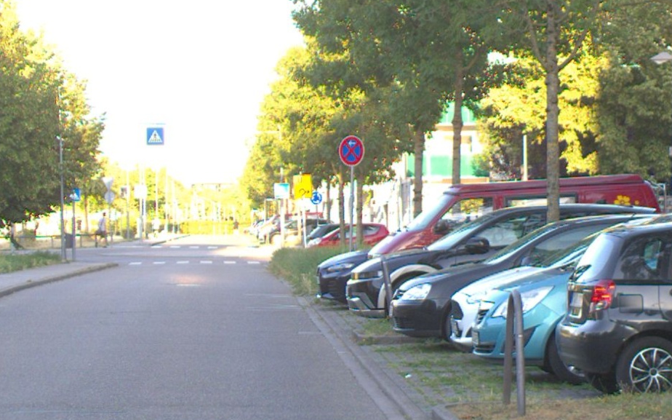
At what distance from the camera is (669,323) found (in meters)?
20.2

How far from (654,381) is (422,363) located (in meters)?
6.85

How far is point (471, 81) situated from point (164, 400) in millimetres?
22197

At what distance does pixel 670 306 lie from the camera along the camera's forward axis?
20.3 meters

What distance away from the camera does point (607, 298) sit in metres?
20.5

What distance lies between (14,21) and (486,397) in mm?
57113

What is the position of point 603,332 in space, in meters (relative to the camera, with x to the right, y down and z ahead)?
(2.20, 1.00, 20.56)

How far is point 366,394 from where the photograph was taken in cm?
2296

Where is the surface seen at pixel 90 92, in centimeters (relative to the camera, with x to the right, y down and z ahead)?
(-766, -366, 7778)

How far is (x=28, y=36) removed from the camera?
78.2 m

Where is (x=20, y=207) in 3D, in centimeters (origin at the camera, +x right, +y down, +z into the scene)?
(-998, -7, 7873)

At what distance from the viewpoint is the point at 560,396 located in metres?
21.8

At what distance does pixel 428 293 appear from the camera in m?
28.2

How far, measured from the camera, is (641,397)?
1871 cm

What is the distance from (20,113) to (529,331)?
184ft

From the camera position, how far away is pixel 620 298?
20.4m
